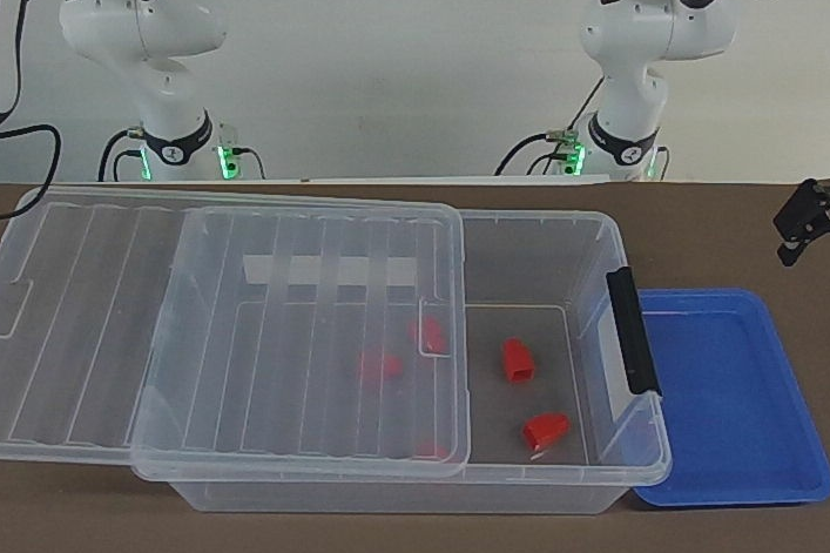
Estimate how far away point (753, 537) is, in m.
0.90
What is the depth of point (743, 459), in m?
0.95
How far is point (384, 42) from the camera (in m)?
1.73
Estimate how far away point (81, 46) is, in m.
1.10
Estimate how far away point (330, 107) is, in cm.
186.6
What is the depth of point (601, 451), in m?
0.95
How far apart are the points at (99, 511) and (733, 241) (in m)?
1.03
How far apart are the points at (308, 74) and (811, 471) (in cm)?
139.4
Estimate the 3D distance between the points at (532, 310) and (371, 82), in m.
0.97
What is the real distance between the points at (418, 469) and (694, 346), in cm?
52.5
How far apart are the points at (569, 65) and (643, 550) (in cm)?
130.5
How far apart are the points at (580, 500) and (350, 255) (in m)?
0.43
